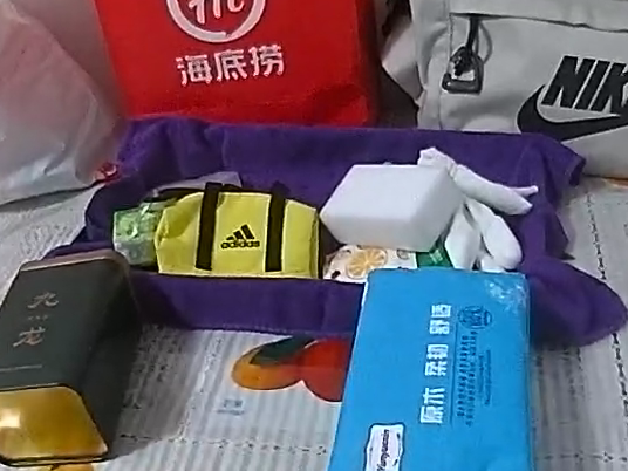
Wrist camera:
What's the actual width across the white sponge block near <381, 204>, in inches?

2.2

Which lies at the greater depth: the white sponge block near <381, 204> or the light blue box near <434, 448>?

white sponge block

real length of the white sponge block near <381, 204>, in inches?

3.3

